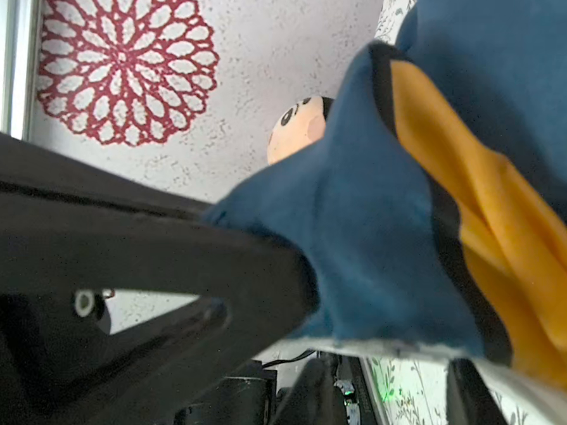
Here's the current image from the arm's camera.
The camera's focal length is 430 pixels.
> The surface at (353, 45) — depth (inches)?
I'd say 21.5 inches.
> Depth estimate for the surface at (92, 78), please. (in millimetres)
567 millimetres.
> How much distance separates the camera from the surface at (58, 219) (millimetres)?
80 millimetres or so.
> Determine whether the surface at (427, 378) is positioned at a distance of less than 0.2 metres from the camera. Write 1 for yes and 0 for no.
0
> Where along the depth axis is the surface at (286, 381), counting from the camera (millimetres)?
I'd estimate 355 millimetres.
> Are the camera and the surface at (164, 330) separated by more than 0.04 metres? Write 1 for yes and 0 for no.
1
